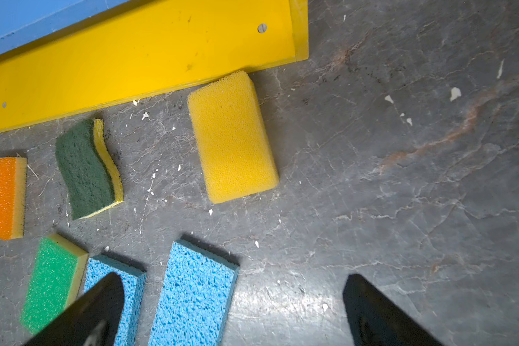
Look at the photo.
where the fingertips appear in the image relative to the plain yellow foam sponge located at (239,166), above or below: below
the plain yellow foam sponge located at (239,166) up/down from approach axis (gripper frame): down by 24 mm
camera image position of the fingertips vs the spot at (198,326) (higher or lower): higher
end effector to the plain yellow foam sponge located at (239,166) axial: 132 mm
